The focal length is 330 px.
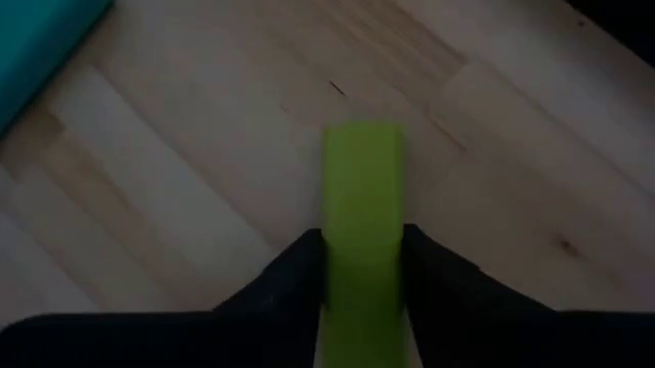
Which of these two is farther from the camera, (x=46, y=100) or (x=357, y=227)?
(x=46, y=100)

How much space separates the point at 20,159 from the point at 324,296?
119 millimetres

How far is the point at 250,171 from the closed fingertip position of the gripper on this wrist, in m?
0.044

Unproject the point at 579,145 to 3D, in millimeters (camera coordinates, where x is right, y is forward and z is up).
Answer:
(77, 102, 12)

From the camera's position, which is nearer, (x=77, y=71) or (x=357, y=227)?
(x=357, y=227)

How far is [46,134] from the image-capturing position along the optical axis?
4.62 inches

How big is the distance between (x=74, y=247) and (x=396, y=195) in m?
0.110

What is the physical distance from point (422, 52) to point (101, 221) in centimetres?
12.2

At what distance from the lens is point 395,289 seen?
0.301 ft

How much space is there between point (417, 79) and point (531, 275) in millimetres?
70

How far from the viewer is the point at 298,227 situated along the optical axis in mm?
107

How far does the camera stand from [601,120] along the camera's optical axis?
10.2 cm

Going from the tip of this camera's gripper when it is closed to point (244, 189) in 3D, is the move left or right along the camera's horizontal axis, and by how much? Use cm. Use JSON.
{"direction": "left", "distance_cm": 3.9}

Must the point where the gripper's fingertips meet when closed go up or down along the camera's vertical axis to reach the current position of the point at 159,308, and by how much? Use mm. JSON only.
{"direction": "down", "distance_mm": 22}

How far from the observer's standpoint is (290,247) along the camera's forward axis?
0.291 ft

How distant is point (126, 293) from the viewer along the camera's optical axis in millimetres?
110

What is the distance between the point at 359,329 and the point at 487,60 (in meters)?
0.091

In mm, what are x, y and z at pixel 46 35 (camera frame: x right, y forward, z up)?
(-94, 109, 50)

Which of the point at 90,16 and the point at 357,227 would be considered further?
the point at 90,16

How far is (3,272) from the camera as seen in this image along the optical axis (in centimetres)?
11.4

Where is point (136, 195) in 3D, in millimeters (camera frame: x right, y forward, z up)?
(-66, 113, -3)

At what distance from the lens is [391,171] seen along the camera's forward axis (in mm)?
94

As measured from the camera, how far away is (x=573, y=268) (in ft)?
0.324

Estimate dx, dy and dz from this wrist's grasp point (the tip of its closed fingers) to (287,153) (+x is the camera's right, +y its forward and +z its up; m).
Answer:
(-0.025, 0.000, 0.029)

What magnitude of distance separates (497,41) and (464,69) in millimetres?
14
